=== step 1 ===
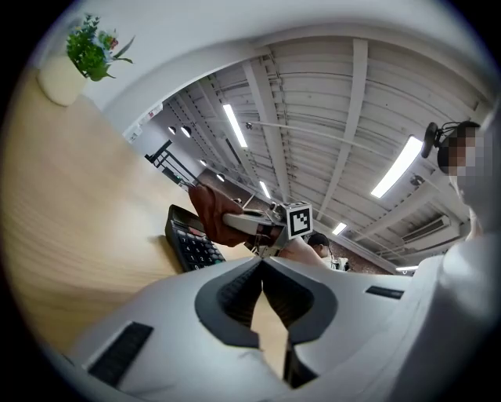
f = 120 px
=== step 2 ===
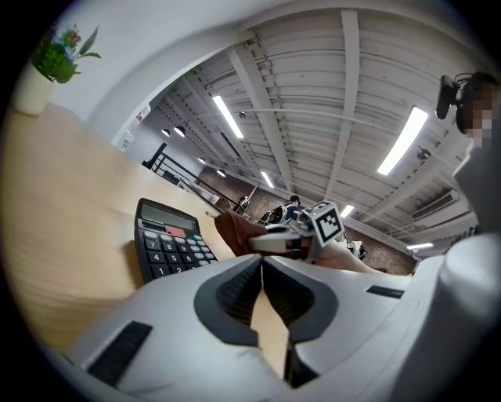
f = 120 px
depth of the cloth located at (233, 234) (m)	0.22
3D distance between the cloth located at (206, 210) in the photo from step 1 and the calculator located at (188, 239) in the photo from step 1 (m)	0.06
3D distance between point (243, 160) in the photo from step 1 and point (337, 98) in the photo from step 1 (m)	3.83
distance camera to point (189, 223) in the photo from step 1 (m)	0.22
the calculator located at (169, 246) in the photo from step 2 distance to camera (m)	0.12
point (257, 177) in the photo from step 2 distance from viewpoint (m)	5.47
